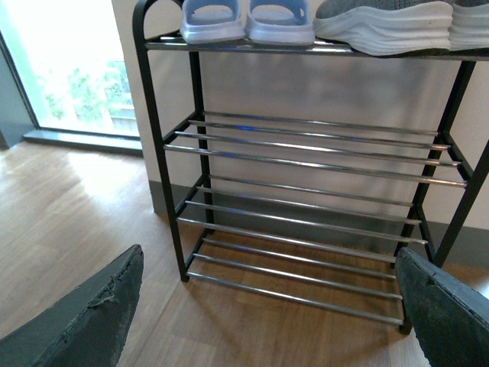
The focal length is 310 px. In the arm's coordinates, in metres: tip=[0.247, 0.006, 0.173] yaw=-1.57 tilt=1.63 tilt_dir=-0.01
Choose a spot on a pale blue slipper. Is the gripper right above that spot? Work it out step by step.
Pale blue slipper: at (211, 21)
Where the gripper would land: below the picture
Gap right in the picture ≈ -0.055 m
Gap up in the picture ≈ 0.433 m
Picture right, in the arm's axes = (cos(yaw), sin(yaw)) = (cos(-1.57), sin(-1.57)) = (0.001, -1.000)
Picture up, in the arm's axes = (-sin(yaw), cos(yaw)) = (1.000, 0.001)
Move = gap right · picture right + gap up · picture up = -0.055 · (0.001, -1.000) + 0.433 · (1.000, 0.001) = (0.433, 0.055) m
New position = tip + move = (0.247, 0.006) + (0.433, 0.055) = (0.680, 0.061) m
Length of the move = √(0.433² + 0.055²) = 0.436 m
Lined up (within 0.02 m)? 0.436 ≥ 0.02, so no
